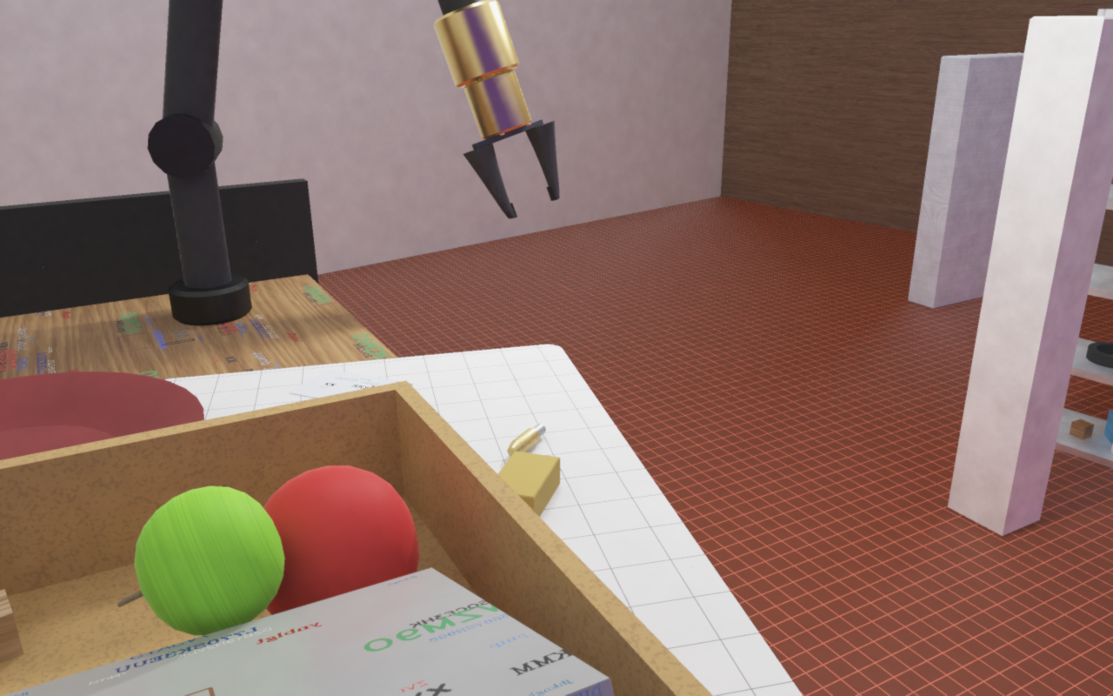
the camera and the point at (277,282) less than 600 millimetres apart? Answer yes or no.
No
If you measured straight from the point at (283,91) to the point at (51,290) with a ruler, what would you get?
Around 2355 millimetres.
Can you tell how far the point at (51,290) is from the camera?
Its depth is about 922 millimetres.
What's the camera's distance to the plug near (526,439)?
Close to 610 millimetres.
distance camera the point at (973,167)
The point at (973,167) sits about 2780 millimetres away.
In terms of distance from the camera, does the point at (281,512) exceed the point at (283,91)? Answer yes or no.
No
